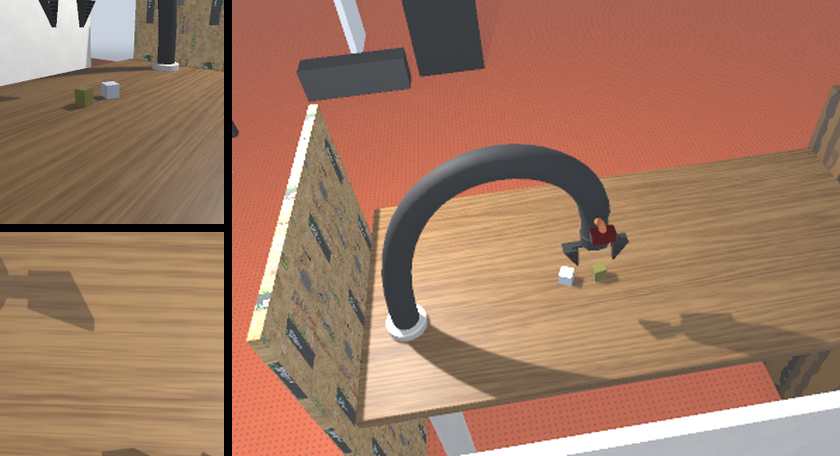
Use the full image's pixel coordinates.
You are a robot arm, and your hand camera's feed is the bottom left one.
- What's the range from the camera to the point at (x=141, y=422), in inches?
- Depth: 11.1 inches.
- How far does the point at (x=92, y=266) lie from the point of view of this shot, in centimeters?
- 28.9 centimeters or so.
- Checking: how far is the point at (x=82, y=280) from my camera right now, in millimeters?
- 292 millimeters from the camera.
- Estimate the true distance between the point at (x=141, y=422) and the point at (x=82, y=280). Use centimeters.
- About 14.4 centimeters.
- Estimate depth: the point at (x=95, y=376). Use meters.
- It's 0.291 meters away.
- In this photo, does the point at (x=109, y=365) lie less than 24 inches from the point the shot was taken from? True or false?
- true
